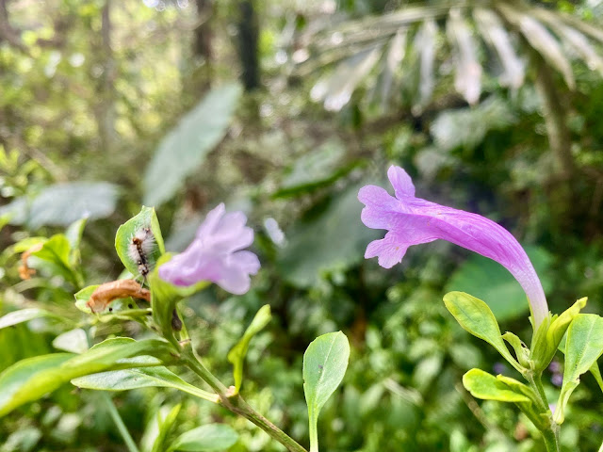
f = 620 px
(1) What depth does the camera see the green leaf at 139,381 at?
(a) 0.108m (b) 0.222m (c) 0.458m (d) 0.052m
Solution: (a) 0.108m
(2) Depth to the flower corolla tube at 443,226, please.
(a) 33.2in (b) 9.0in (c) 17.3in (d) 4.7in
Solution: (d) 4.7in
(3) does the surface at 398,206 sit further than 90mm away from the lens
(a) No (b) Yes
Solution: (b) Yes
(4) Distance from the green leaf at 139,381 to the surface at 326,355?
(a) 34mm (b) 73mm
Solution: (a) 34mm
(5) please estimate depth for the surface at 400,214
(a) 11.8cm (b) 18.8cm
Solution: (a) 11.8cm
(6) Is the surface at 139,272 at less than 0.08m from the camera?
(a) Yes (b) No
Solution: (b) No
